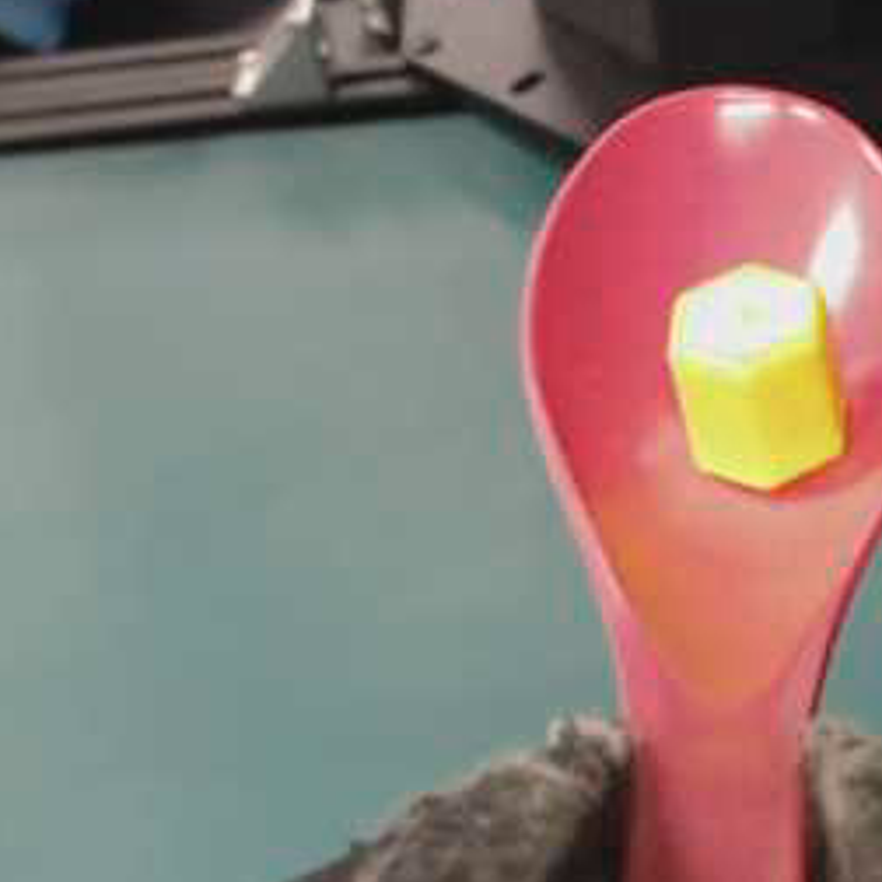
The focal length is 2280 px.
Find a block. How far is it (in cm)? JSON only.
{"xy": [761, 372], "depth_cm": 17.0}
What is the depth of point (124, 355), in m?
0.614
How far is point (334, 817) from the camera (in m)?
0.504
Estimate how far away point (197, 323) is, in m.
0.619
